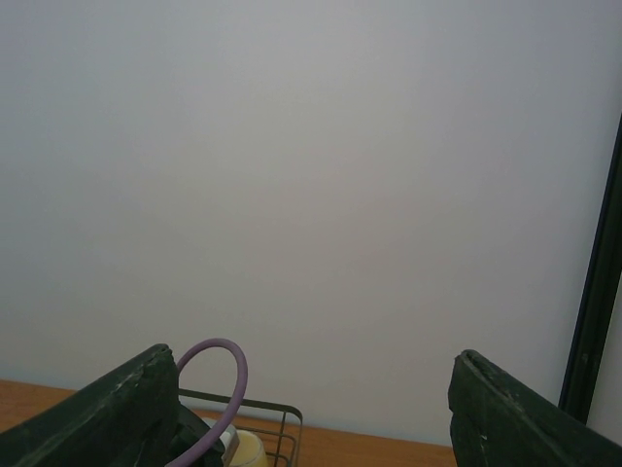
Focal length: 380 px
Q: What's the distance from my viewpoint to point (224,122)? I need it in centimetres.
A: 59.8 cm
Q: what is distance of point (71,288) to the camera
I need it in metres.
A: 0.667 m
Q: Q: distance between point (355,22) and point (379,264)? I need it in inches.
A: 14.4 in
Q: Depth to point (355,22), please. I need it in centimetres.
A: 55.7 cm
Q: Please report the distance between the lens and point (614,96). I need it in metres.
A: 0.535 m
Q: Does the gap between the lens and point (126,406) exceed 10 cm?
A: no
